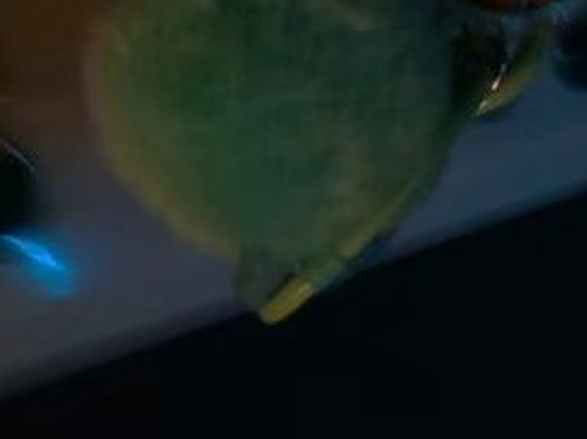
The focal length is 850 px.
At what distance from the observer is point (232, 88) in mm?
74

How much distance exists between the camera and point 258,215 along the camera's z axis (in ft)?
0.269

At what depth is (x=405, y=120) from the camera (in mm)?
80

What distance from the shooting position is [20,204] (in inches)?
7.40

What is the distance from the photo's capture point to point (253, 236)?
84mm

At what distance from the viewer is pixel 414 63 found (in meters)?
0.077

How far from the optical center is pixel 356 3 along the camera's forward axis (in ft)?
0.236
